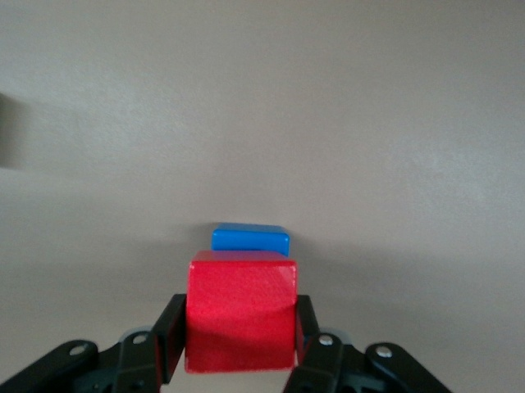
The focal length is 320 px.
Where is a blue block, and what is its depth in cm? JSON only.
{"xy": [251, 238], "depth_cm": 20.2}
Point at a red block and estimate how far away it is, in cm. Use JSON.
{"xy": [241, 312], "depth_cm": 13.9}
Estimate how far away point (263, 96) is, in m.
0.246
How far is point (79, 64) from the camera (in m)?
0.239
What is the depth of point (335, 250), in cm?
25.2
